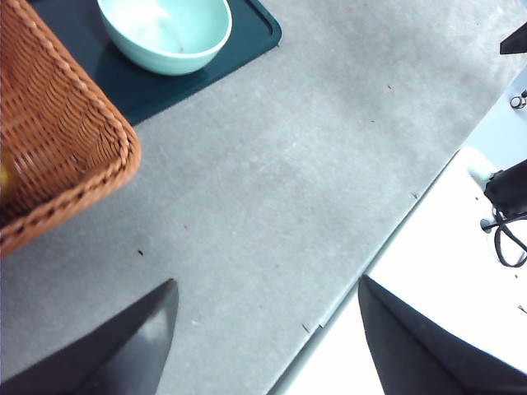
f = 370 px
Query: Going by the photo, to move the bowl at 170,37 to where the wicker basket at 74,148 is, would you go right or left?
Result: left
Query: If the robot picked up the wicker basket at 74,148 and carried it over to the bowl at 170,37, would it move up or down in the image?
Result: up
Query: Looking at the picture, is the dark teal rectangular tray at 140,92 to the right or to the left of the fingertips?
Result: left
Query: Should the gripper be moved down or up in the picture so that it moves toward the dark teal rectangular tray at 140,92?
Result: up
